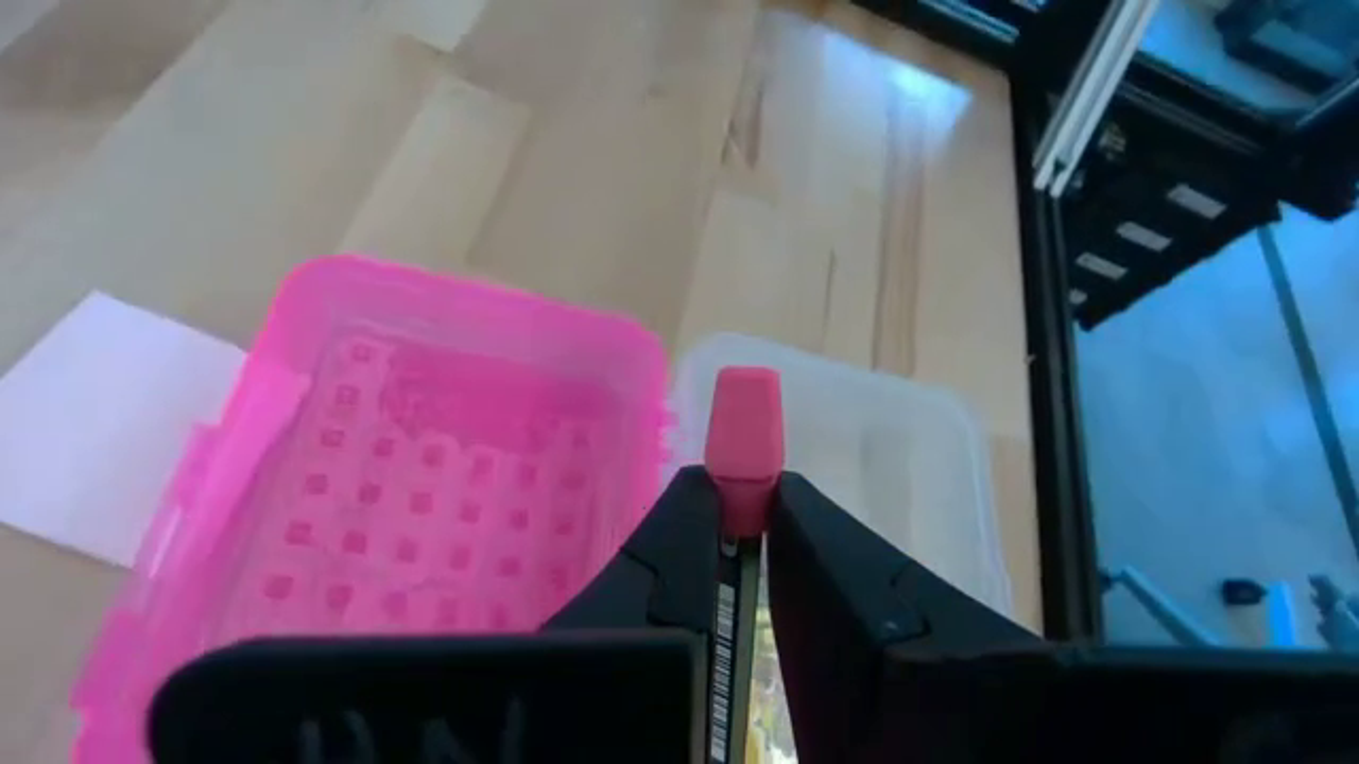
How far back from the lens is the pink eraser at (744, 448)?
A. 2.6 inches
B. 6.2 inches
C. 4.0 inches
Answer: C. 4.0 inches
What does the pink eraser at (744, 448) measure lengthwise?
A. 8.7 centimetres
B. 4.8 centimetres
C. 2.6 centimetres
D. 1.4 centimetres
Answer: C. 2.6 centimetres
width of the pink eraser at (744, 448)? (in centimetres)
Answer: 1.1 centimetres
